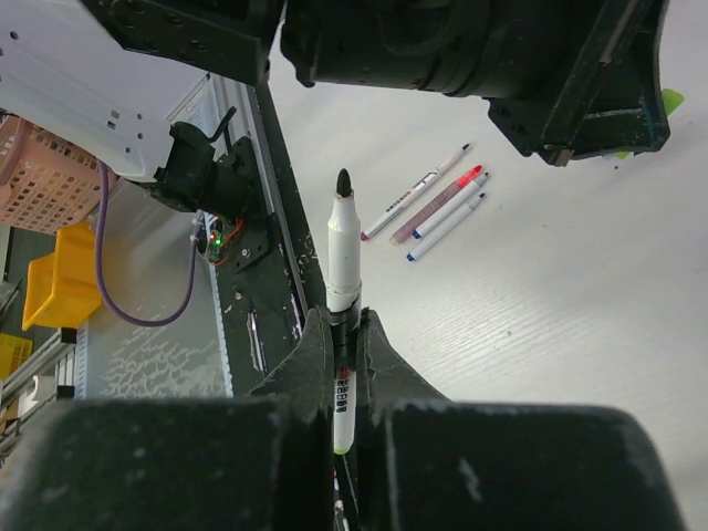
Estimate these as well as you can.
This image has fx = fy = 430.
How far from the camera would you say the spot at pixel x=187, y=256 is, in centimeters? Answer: 62.5 cm
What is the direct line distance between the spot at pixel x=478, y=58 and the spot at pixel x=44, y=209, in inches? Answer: 36.4 in
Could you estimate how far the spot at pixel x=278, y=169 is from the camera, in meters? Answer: 0.559 m
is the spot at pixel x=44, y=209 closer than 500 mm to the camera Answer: no
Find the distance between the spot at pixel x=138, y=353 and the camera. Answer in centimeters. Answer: 63.4 cm
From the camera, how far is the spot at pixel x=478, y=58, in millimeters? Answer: 173 mm
